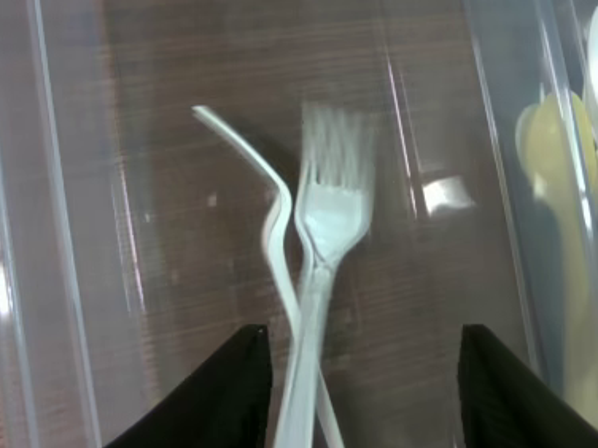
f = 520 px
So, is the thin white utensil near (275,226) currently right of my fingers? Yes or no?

no

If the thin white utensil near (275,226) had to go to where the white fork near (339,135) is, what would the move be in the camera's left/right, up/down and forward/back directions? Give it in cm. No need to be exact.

right: 2, up: 4, forward: 1

